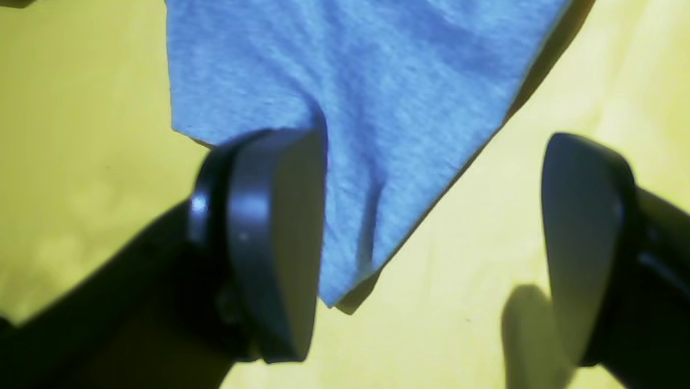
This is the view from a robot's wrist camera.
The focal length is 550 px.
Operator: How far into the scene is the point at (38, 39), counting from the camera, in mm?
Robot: 362
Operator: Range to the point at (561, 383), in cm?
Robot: 22.5
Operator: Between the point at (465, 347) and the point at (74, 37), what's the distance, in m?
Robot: 0.287
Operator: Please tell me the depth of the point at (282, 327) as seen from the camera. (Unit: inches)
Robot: 3.7
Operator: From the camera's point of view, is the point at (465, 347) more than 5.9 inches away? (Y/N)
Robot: Y
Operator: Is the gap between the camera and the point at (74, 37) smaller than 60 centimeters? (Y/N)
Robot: Y
